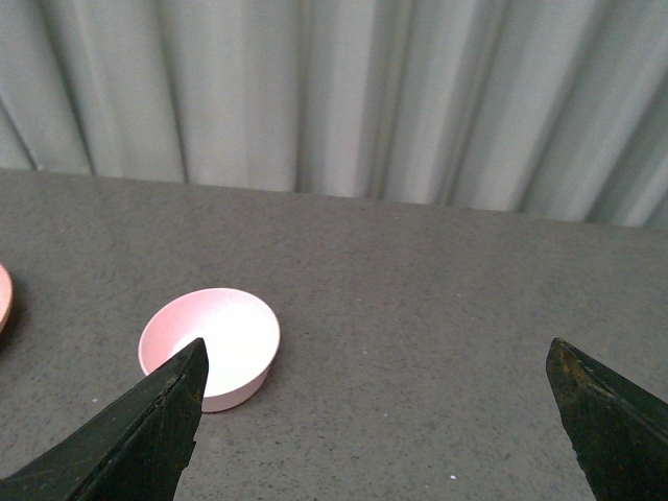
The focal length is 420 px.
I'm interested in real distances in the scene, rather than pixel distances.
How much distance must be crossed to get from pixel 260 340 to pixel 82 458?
35.2 centimetres

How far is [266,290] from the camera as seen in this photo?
489 millimetres

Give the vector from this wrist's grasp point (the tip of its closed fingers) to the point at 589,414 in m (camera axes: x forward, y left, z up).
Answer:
(-0.016, -0.044, -0.010)

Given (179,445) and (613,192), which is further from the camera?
(613,192)

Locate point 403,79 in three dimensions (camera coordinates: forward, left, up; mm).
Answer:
(596, -99, 253)

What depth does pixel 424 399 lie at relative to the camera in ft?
1.293

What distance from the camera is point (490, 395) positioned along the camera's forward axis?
403mm

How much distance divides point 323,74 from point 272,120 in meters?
0.095

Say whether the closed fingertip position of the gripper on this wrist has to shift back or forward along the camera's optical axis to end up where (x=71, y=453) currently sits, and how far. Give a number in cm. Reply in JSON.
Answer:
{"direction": "back", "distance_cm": 3.6}

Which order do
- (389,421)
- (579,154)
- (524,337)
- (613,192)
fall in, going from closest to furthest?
(389,421) < (524,337) < (579,154) < (613,192)

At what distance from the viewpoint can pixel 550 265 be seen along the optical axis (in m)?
0.573

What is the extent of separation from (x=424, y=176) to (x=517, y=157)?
142 millimetres

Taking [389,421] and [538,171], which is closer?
[389,421]

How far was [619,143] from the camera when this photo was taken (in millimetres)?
601

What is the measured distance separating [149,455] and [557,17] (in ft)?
2.065

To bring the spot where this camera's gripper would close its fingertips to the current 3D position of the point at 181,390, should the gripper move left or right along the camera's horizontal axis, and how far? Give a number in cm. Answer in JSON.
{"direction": "left", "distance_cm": 3.9}

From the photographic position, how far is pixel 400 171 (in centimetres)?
67.4

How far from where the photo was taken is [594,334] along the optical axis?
0.479 metres

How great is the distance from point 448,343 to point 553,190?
395 mm

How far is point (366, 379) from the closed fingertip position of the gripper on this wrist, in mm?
322

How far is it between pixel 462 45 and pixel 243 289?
1.357 ft

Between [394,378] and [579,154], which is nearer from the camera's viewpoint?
[394,378]

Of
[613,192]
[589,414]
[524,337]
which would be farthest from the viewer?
[613,192]

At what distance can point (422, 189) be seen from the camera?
67.2 cm

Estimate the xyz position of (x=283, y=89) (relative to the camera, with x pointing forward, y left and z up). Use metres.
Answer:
(0.571, 0.071, 0.229)

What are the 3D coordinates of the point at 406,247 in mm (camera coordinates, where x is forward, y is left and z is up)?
(576, -99, 11)

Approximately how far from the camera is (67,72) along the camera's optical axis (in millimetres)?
571
